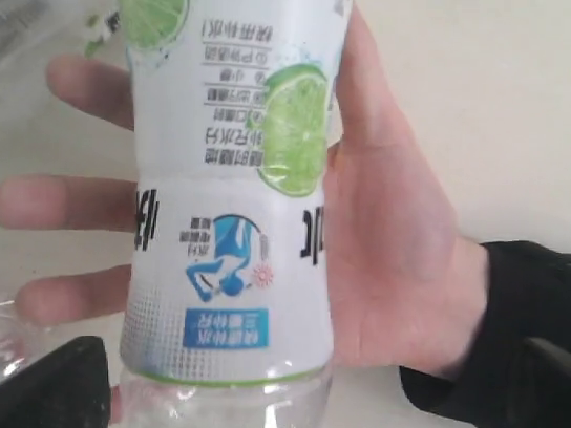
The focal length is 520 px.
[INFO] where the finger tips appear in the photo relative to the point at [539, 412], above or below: above
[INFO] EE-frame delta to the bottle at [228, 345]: 0.017 m to the left, 0.010 m up, 0.006 m back
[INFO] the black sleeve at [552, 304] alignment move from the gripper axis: 0.099 m to the right, 0.029 m down
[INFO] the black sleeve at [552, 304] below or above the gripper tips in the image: above
